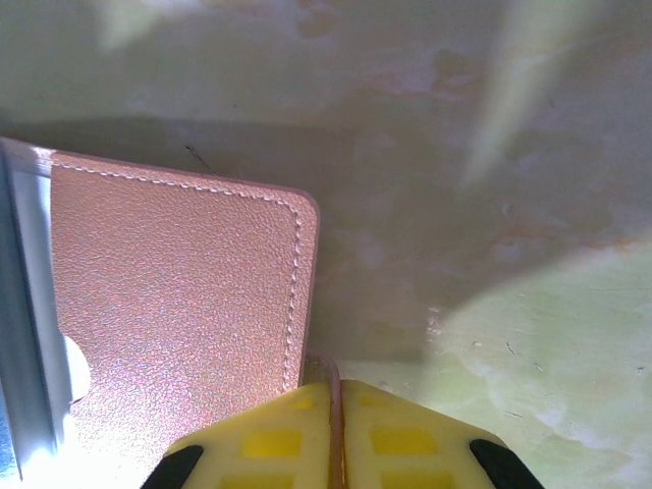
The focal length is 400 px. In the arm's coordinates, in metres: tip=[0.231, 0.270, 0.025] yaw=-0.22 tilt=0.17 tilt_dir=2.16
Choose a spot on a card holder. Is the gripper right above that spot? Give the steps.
Card holder: at (184, 295)
Going straight down, the gripper lands at: (342, 364)
Gap right in the image ≈ -0.034 m
Gap up in the image ≈ 0.026 m
Image right, in the arm's axes = (cos(yaw), sin(yaw)) = (cos(-0.22), sin(-0.22)) = (0.976, -0.218)
Image up, in the arm's axes = (-sin(yaw), cos(yaw)) = (0.218, 0.976)
Move = gap right · image right + gap up · image up = -0.034 · (0.976, -0.218) + 0.026 · (0.218, 0.976) = (-0.028, 0.033) m
New position = tip + move = (0.231, 0.270) + (-0.028, 0.033) = (0.203, 0.303) m
Length of the move = √((-0.028)² + 0.033²) = 0.043 m
Lined up (within 0.02 m)? 0.043 ≥ 0.02, so no
